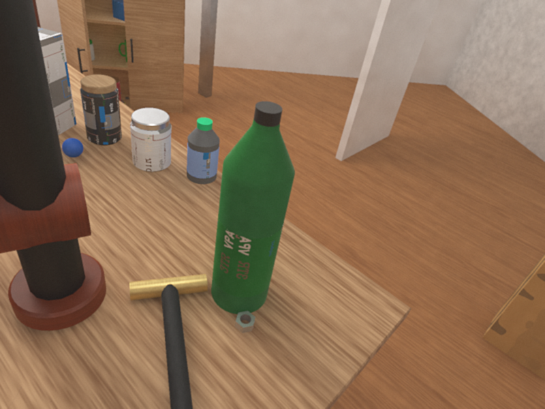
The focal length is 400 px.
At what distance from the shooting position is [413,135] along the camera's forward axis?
271.1 centimetres

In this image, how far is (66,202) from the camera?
44.4cm

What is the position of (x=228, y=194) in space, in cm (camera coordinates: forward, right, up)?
(47.5, -5.2, 1.2)

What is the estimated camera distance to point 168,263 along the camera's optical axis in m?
0.649

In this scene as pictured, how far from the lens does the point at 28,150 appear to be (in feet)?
1.245

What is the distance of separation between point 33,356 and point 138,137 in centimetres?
42.9

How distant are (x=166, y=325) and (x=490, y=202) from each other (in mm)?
2137

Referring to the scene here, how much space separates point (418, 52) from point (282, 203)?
85.52 inches

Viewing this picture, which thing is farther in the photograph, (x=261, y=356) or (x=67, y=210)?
(x=261, y=356)

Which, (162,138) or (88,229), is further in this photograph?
(162,138)

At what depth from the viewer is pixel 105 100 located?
0.821m

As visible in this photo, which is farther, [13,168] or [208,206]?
[208,206]

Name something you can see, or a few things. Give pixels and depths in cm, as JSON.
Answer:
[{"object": "jar", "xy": [150, 139], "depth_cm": 78.2}, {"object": "nut", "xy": [245, 317], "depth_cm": 58.3}, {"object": "bottle", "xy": [202, 153], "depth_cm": 78.3}]

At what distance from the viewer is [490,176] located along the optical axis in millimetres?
2430

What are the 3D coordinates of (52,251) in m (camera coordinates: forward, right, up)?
(0.476, -0.262, -0.056)

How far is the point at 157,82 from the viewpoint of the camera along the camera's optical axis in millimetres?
2292

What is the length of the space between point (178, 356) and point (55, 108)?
0.634 meters

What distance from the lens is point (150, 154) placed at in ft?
2.634
